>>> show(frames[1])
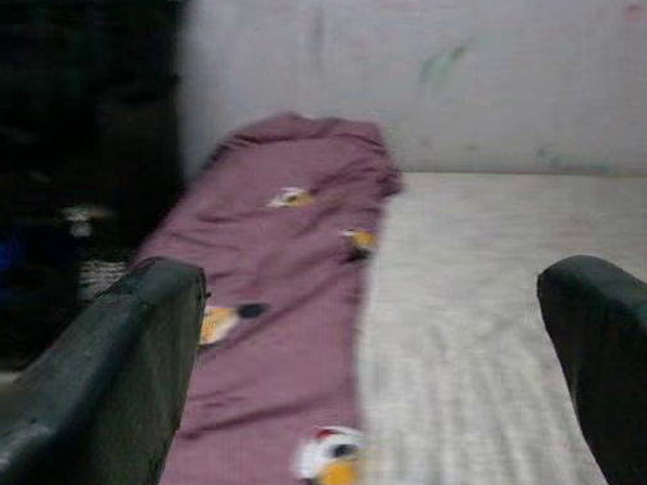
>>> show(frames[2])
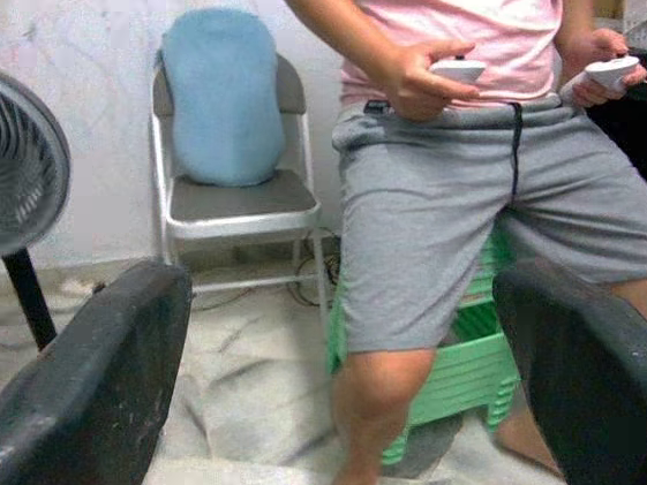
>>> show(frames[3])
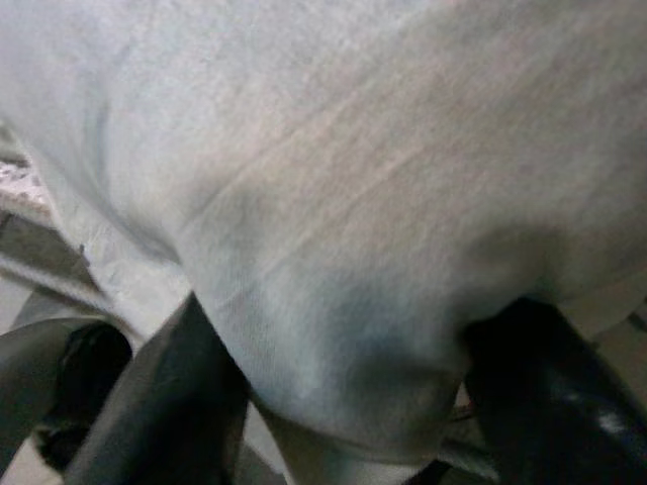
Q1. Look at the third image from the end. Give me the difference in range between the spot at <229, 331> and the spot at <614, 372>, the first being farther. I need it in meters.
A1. 0.661

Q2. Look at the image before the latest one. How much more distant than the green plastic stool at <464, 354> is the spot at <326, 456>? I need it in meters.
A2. 0.159

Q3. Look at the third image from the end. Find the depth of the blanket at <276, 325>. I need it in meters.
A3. 0.742

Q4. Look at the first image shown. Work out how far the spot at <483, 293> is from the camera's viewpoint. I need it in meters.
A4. 0.837

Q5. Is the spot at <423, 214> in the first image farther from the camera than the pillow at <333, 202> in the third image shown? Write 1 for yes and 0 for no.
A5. 1

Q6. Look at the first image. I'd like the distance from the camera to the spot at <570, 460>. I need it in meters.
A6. 0.546

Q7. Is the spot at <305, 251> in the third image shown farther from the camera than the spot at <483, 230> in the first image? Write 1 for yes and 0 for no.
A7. 0

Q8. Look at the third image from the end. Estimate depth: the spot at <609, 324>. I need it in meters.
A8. 0.078

